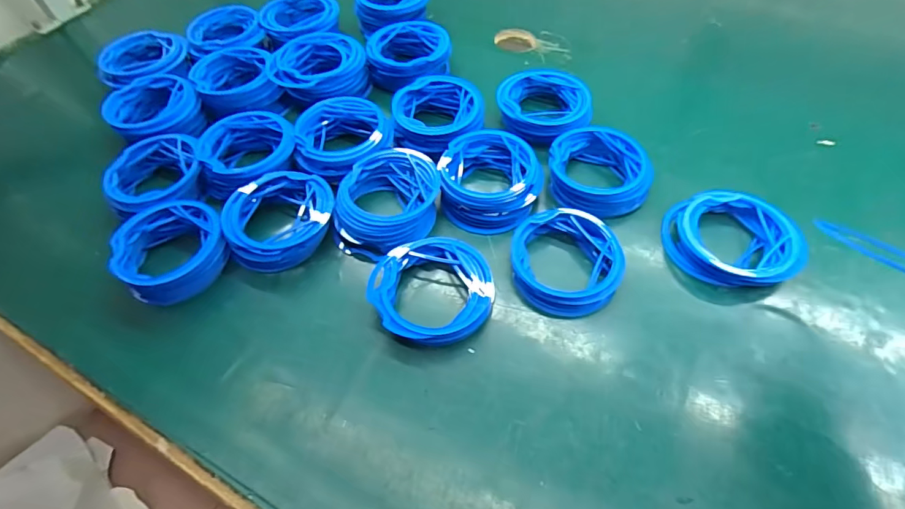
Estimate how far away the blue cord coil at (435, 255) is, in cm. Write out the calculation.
Edge pixels: (366, 291), (495, 291)
Actual size ≈ 11.3 cm
Size in the image = 495 - 366 = 129 px
Focal length ≈ 450 px
Depth = focal length · actual size / size in the image = 450 · 11.3 / 129 = 39.4 cm
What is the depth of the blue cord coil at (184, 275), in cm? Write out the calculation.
Edge pixels: (108, 259), (228, 258)
Actual size ≈ 11.4 cm
Size in the image = √((228 - 108)² + (259 - 258)²) = 120 px
Depth = focal length · actual size / size in the image = 450 · 11.4 / 120 = 42.8 cm
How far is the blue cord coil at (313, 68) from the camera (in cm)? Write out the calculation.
Edge pixels: (268, 68), (368, 68)
Actual size ≈ 12.3 cm
Size in the image = 368 - 268 = 100 px
Depth = focal length · actual size / size in the image = 450 · 12.3 / 100 = 55.4 cm
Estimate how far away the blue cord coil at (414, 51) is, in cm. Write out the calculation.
Edge pixels: (365, 50), (452, 50)
Actual size ≈ 11.0 cm
Size in the image = 452 - 365 = 87 px
Depth = focal length · actual size / size in the image = 450 · 11.0 / 87 = 56.9 cm
